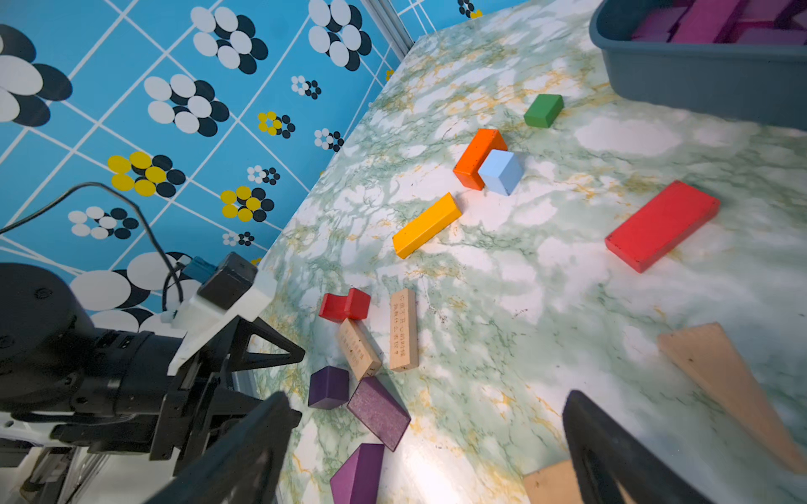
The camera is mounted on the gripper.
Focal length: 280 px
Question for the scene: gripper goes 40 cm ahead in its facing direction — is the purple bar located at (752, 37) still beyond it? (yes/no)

no

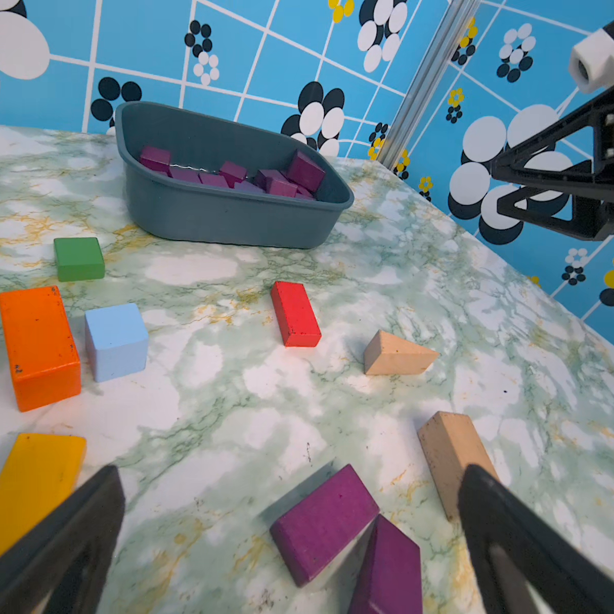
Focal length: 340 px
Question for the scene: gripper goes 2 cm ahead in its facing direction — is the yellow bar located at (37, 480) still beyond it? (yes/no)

yes

